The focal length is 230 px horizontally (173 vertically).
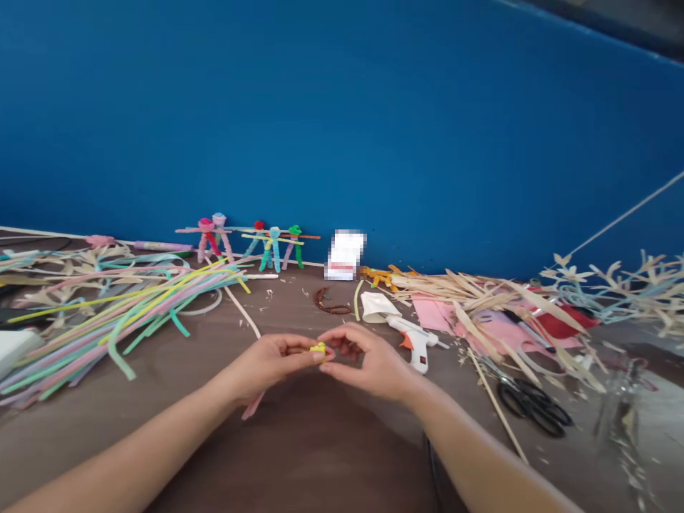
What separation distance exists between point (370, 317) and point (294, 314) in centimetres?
14.5

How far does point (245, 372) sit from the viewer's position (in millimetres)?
230

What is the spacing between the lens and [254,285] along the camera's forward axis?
462 millimetres

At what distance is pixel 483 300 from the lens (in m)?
0.558

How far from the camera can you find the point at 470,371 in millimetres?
409

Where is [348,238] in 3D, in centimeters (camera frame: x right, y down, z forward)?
(1.4, -5.3, 50.7)

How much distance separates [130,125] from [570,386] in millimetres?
2342

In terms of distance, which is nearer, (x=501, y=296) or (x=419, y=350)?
(x=419, y=350)

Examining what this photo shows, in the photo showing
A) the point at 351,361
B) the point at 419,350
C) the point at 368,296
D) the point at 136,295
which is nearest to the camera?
the point at 351,361

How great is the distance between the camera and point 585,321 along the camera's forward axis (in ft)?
1.598

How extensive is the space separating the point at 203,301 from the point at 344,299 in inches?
10.56

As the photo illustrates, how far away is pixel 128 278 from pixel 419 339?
0.537 metres

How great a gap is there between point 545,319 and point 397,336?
397mm

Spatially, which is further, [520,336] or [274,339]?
[520,336]

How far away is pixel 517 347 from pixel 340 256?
0.427m

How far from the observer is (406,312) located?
502mm

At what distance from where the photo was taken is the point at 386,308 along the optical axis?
0.455 metres

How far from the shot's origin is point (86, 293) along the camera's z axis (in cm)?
35.0

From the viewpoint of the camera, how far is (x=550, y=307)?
531 millimetres

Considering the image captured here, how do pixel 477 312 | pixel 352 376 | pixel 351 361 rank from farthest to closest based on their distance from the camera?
pixel 477 312 > pixel 351 361 > pixel 352 376

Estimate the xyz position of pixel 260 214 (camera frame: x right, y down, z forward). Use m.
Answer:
(-0.535, -0.363, 1.479)

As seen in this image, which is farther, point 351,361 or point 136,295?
point 136,295

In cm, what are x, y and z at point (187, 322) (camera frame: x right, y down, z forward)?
(-25.0, 14.2, 36.5)
